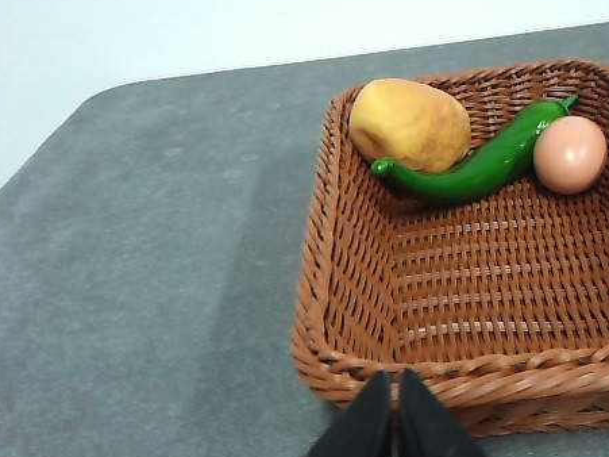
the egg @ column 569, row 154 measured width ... 4.1 centimetres
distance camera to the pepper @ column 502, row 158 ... 38.0 centimetres
